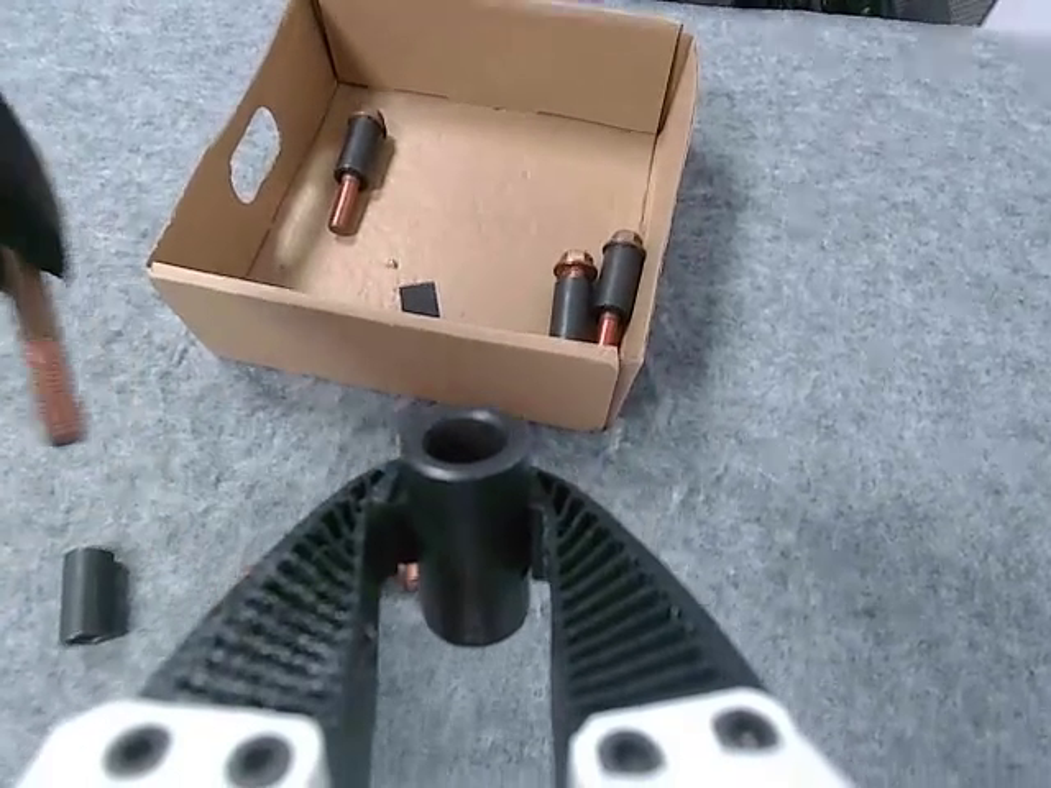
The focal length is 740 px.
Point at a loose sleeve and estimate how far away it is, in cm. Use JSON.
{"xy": [94, 595], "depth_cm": 28.4}
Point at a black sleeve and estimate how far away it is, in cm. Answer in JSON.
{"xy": [467, 542], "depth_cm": 11.9}
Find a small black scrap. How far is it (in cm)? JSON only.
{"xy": [419, 296], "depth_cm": 34.9}
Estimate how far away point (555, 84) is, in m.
0.38
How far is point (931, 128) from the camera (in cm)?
39.4
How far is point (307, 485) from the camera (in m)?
0.31
